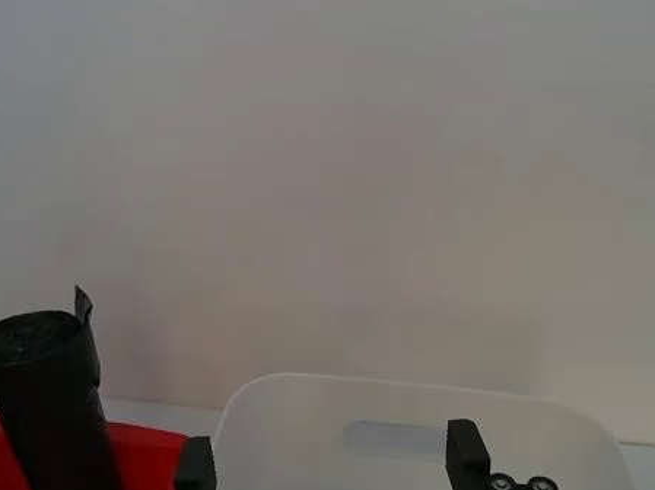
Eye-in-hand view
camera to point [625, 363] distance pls 0.382 metres
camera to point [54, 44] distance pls 0.301 metres
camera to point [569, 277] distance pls 0.350 metres
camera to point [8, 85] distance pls 0.316 metres
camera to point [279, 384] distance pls 0.312 metres
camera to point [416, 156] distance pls 0.317 metres
